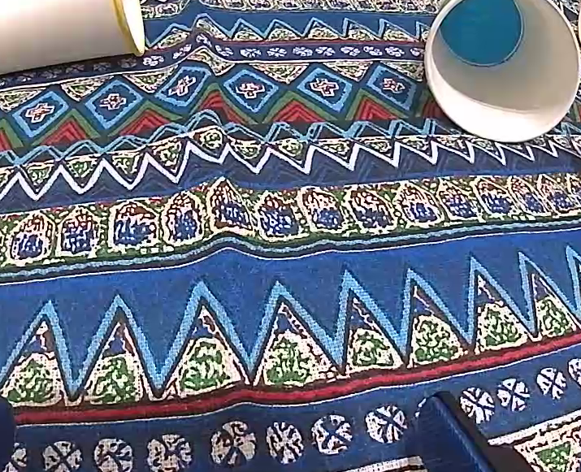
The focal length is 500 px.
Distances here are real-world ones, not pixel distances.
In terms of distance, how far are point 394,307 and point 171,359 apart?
70mm

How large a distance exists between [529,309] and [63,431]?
0.152 metres

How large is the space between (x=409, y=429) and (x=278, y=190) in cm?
9.9

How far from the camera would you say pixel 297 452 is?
0.394 ft

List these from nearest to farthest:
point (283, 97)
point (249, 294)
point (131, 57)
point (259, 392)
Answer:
1. point (259, 392)
2. point (249, 294)
3. point (283, 97)
4. point (131, 57)

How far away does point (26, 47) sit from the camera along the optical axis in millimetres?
218

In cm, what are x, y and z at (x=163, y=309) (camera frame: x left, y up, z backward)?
(3.8, -2.2, -14.6)

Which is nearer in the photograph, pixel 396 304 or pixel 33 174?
pixel 396 304

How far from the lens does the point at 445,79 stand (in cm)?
23.5

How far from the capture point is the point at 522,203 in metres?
0.196

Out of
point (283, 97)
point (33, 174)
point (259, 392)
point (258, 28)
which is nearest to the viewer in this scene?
point (259, 392)

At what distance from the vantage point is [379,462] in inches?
4.70

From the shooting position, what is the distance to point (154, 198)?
0.179 m

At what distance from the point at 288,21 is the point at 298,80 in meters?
0.081

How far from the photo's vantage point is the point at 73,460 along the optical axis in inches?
4.38

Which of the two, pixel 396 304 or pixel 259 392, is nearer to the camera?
pixel 259 392

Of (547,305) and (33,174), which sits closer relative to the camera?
(547,305)

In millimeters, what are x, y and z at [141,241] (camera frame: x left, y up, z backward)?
(50, -2, -164)

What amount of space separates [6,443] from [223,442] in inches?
2.16

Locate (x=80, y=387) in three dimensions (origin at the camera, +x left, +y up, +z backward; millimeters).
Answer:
(58, -43, -126)

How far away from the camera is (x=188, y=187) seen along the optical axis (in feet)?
0.601

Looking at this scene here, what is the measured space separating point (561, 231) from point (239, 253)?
0.133m

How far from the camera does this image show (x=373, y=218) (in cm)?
18.1
